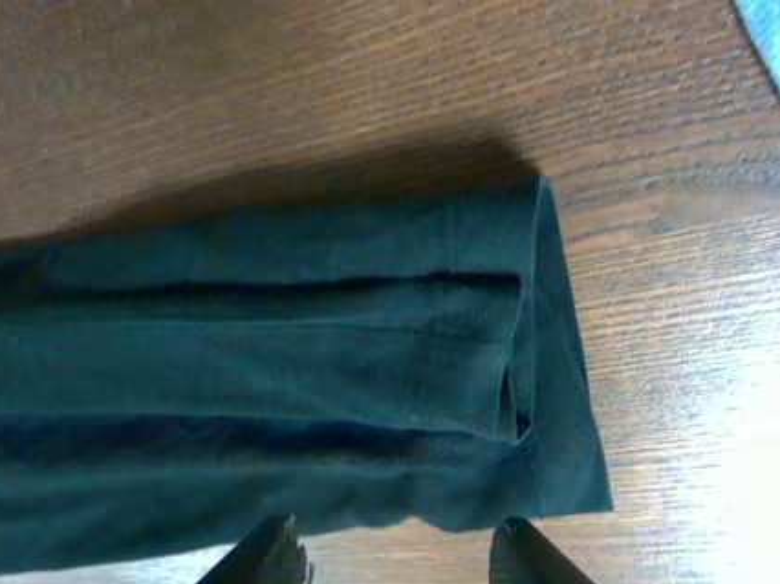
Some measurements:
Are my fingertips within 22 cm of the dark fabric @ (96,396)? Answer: yep
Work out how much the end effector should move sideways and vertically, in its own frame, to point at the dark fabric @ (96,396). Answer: 10.9 cm left and 4.1 cm down
